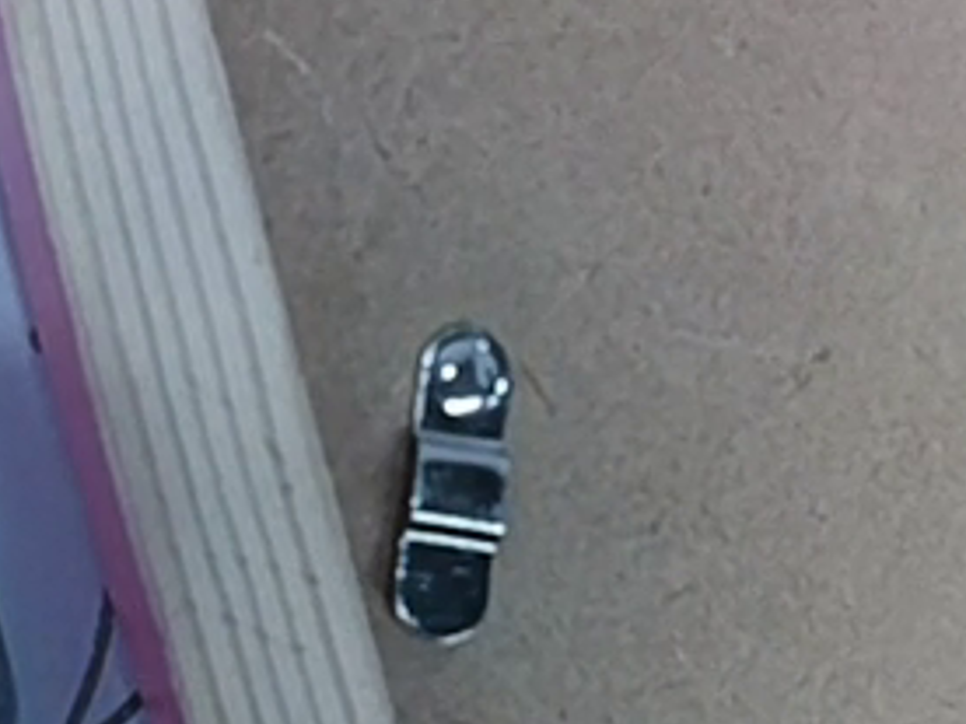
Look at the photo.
how long is the metal clip
[cm]
=> 2.4 cm
camera to the metal clip distance pls
[cm]
=> 8.9 cm
